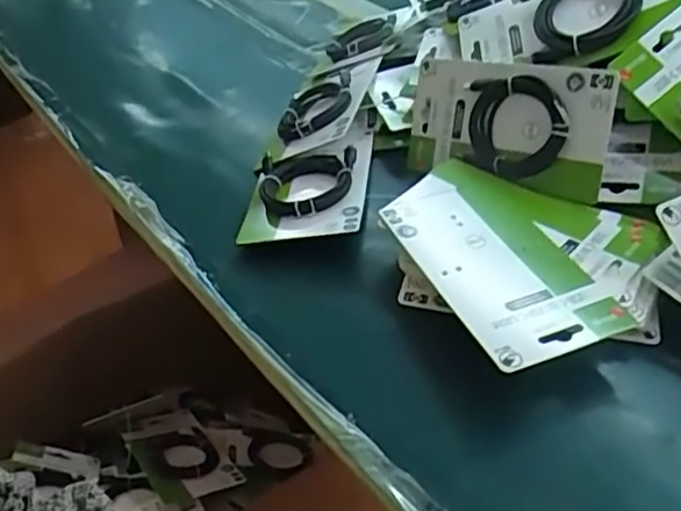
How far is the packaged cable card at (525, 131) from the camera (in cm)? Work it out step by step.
Edge pixels: (413, 103), (609, 140)
Real size ~ 16.4 cm
Size in pixels = sqrt((609 - 413)**2 + (140 - 103)**2) = 199 px
Focal length ~ 710 px
Distance from the camera = focal length * real size / size in pixels = 710 * 16.4 / 199 = 58.5 cm
